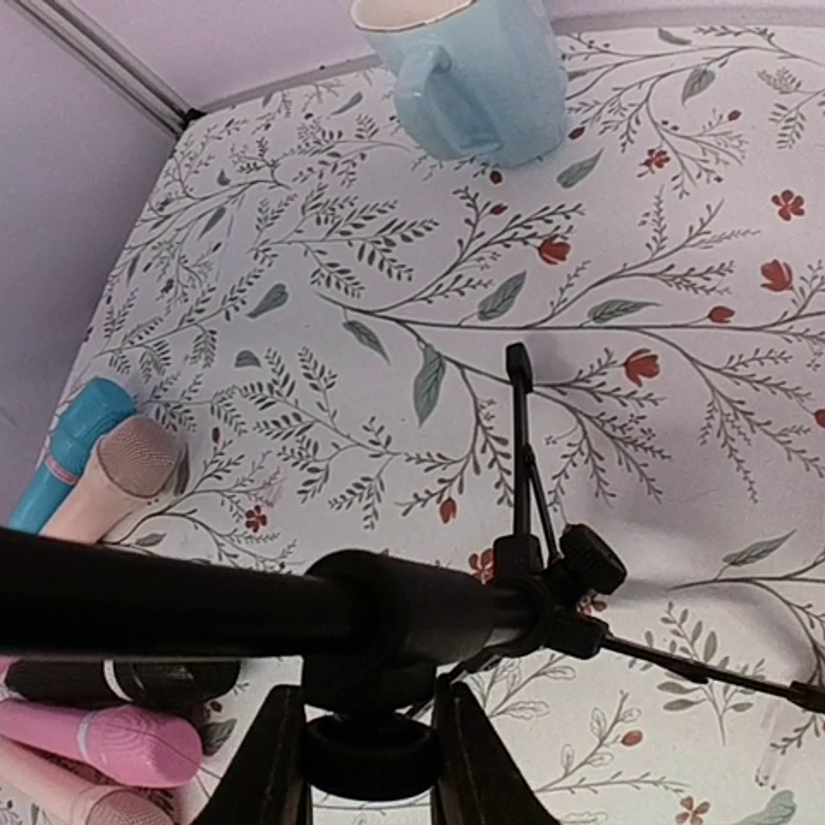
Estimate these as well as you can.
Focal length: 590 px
The gripper is lined up with the glossy pale-blue mug once it moves 5 cm to the right and 12 cm up.
The axial distance from the jaws to the cream microphone at (138, 459) is 21 cm.
To line up with the cream microphone at (138, 459), the gripper must shift left.
Ignoring sideways offset, the glossy pale-blue mug is ahead of the fingertips along the tool axis by 19 cm.
